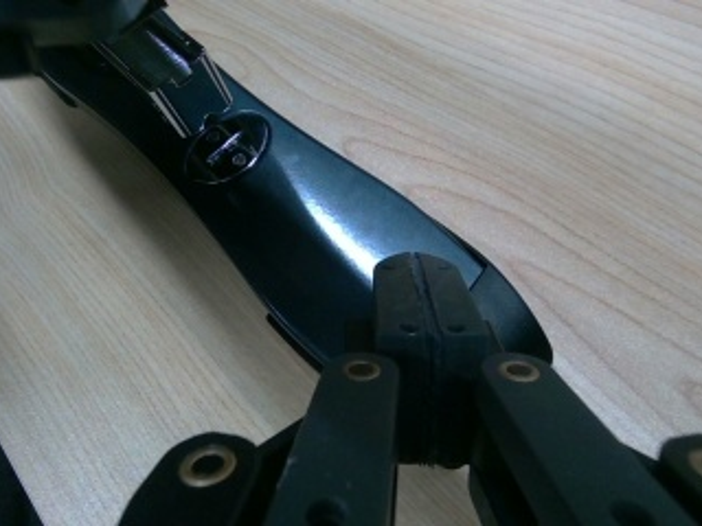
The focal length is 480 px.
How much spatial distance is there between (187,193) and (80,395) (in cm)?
6.6

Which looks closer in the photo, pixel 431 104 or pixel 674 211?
pixel 674 211

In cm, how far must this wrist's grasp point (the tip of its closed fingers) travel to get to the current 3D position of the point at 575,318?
4.6

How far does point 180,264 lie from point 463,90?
109mm

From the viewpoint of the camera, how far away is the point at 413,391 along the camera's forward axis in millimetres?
63

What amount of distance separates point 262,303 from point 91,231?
0.08 meters

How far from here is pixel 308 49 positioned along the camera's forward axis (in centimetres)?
18.3

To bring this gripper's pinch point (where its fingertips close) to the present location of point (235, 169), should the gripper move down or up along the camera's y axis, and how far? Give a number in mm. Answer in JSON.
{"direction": "up", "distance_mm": 34}

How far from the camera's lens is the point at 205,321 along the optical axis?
14.2cm

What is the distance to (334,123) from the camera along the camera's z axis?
0.17 meters

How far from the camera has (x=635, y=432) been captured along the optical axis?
4.23 inches

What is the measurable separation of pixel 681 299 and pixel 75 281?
178 mm

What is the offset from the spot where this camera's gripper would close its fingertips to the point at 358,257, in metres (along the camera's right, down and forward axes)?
(-0.012, -0.008, 0.007)

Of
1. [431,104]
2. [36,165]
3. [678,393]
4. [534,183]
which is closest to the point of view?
[678,393]

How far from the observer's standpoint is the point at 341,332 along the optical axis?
0.11m

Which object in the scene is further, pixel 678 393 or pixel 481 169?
pixel 481 169

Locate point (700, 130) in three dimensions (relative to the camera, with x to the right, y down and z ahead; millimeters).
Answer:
(104, -40, 136)

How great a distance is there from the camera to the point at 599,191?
135 mm

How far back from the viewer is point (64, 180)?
0.18m

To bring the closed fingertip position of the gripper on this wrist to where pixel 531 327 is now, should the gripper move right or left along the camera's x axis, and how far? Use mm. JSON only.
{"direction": "right", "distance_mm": 25}

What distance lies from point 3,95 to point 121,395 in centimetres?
15.2

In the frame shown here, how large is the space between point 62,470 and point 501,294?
0.12 meters

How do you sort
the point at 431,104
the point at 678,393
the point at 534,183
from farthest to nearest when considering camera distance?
1. the point at 431,104
2. the point at 534,183
3. the point at 678,393

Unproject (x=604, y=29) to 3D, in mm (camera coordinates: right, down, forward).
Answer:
(88, -81, 160)

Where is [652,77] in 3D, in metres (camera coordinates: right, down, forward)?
(0.097, -0.060, 0.148)

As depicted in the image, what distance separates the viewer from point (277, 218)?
134mm
